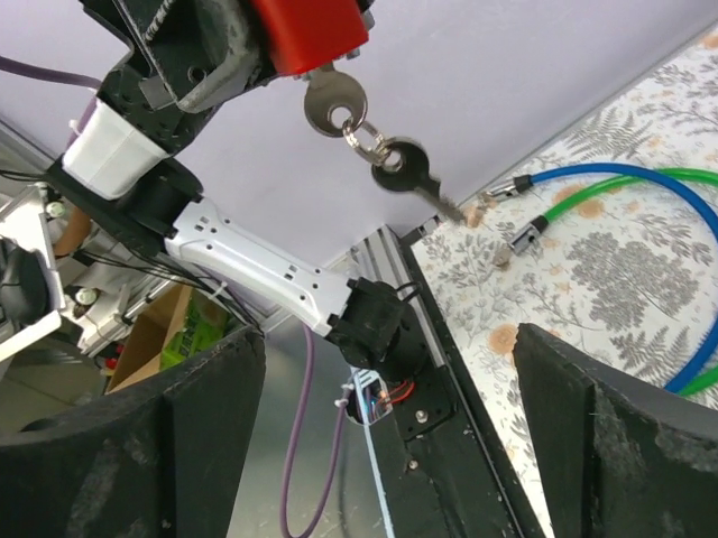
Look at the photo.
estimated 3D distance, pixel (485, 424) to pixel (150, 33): 0.486 m
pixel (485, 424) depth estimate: 0.519 m
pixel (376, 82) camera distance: 0.713 m
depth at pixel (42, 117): 0.669 m
